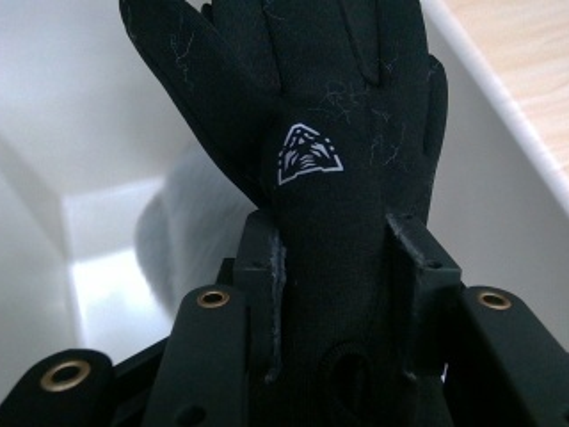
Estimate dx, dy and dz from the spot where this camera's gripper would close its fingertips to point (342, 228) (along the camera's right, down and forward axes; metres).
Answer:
(0.000, -0.004, -0.027)

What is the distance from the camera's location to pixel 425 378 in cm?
8.0

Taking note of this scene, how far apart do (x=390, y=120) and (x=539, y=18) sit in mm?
422

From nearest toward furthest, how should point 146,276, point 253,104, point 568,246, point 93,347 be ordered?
1. point 253,104
2. point 93,347
3. point 146,276
4. point 568,246

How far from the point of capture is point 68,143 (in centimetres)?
23.6

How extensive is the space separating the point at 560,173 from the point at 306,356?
34.3 centimetres

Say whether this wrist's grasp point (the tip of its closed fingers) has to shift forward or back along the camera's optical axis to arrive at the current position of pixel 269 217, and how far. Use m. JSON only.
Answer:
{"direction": "back", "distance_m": 0.017}

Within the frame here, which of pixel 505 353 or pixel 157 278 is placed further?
pixel 157 278

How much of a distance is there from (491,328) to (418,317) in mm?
16

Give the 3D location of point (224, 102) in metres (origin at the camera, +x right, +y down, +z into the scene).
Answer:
(-0.017, -0.031, 0.108)

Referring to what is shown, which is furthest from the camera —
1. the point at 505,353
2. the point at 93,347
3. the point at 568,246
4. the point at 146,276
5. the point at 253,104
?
the point at 568,246

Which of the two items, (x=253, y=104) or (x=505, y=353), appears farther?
(x=253, y=104)

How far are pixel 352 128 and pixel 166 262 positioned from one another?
192 mm

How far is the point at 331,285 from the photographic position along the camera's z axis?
83mm

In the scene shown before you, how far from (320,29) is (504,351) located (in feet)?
0.329

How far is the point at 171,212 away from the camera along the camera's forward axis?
27.3 centimetres

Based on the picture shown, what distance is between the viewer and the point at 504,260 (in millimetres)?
266

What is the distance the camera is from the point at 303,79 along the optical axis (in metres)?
0.111

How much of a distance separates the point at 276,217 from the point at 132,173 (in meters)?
0.210

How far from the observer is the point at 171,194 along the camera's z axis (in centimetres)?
27.8

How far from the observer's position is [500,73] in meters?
0.368

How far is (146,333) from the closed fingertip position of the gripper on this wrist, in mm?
173

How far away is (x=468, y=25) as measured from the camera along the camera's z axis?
0.394 meters

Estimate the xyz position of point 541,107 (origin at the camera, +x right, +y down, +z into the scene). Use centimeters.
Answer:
(24.1, -9.9, 35.3)

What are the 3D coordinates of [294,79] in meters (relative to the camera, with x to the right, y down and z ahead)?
(0.003, -0.038, 0.111)

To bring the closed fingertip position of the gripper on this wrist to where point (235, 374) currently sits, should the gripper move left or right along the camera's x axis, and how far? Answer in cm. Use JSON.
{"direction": "left", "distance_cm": 2.0}

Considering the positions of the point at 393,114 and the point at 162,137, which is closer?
the point at 393,114
